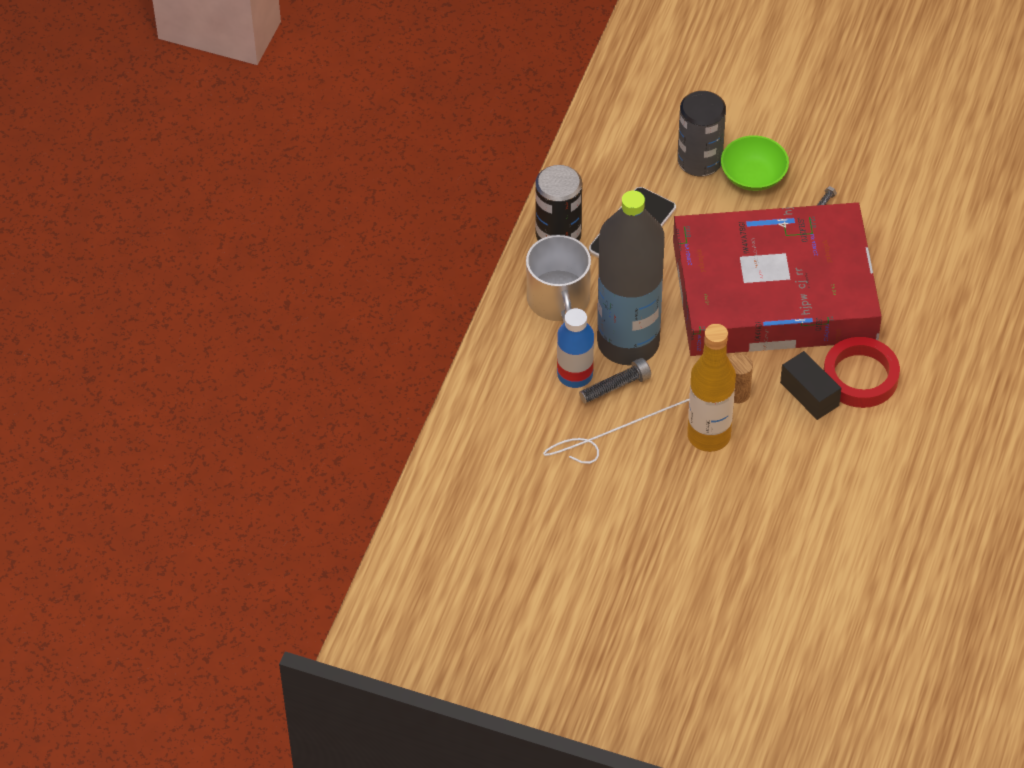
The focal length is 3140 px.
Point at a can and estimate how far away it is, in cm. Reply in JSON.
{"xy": [701, 133], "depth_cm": 449.4}
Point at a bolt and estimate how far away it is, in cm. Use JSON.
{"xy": [617, 381], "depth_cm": 433.5}
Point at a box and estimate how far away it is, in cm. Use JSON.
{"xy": [777, 277], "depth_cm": 439.1}
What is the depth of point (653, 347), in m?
4.371
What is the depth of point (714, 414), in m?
4.219
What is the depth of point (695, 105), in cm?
449.6
